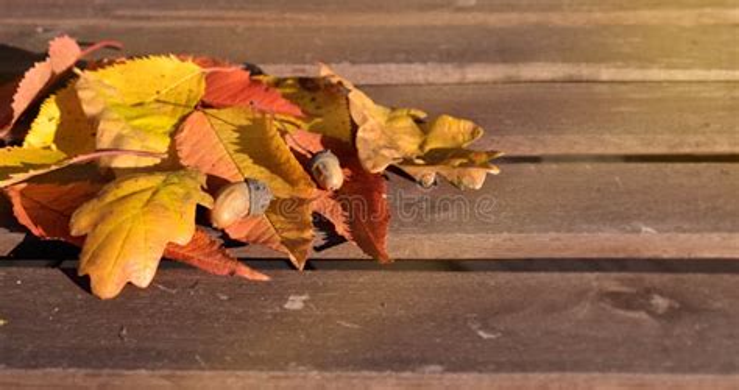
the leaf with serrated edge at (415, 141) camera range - 61.8cm
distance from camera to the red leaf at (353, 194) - 57.9cm
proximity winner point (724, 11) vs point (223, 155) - Point (223, 155)
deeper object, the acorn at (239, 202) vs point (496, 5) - Point (496, 5)
